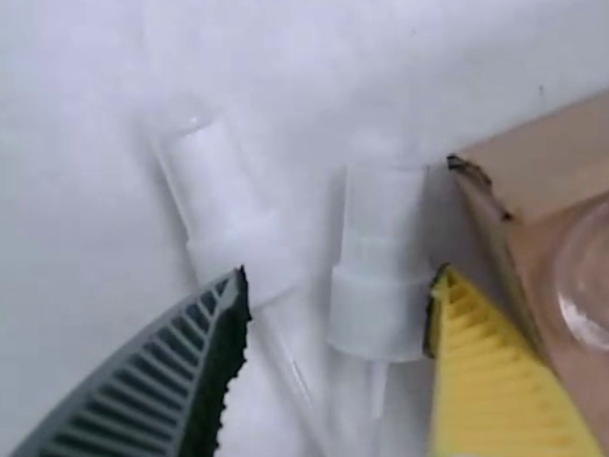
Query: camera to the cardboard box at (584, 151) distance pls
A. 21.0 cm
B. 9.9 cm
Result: B
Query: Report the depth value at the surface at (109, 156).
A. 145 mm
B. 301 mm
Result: A
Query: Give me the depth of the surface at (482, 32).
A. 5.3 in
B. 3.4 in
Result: A
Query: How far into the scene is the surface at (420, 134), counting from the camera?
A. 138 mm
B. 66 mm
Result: A
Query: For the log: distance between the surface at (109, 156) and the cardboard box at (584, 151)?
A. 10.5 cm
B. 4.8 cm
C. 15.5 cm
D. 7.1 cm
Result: A
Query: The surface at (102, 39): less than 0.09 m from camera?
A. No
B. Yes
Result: A
